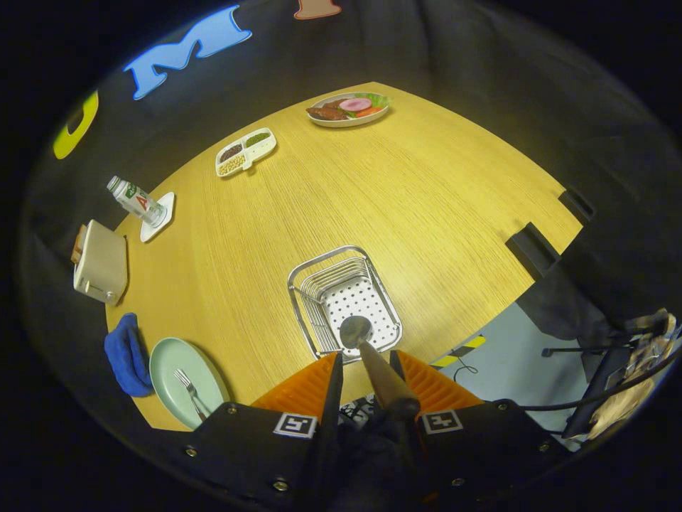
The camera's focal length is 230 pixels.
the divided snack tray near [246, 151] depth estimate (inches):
18.8
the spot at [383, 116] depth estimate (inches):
17.8
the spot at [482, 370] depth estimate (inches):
32.2
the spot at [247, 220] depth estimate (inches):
15.2
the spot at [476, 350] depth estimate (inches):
34.4
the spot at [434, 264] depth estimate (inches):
10.9
